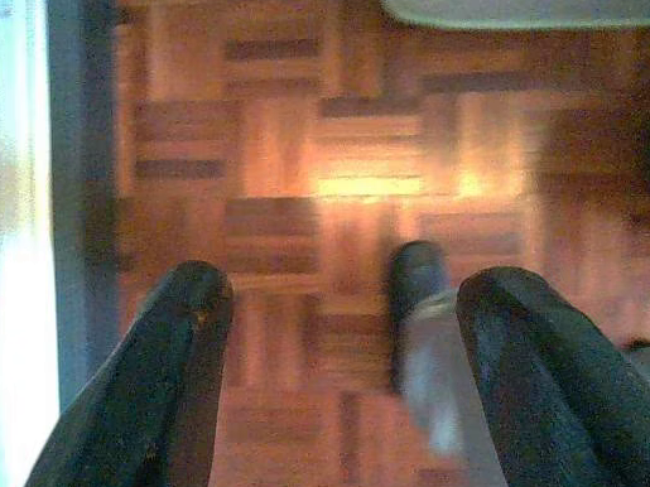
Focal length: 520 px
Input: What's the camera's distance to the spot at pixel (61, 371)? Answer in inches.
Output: Roughly 21.9 in from the viewpoint.
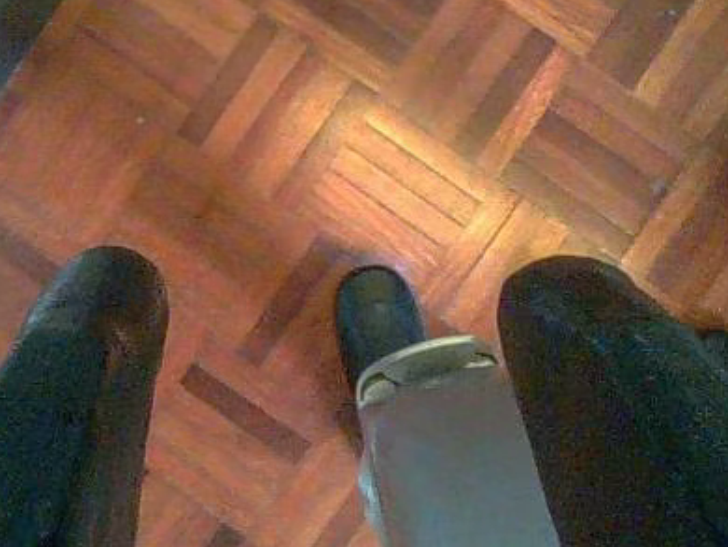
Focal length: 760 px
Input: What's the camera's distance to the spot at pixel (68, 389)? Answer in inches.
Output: Roughly 2.5 in from the viewpoint.
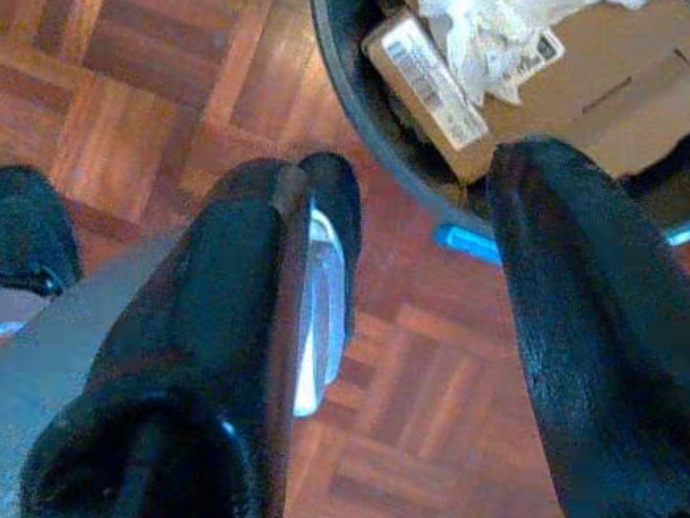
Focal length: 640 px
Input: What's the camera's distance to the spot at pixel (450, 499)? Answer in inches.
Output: Roughly 28.6 in from the viewpoint.
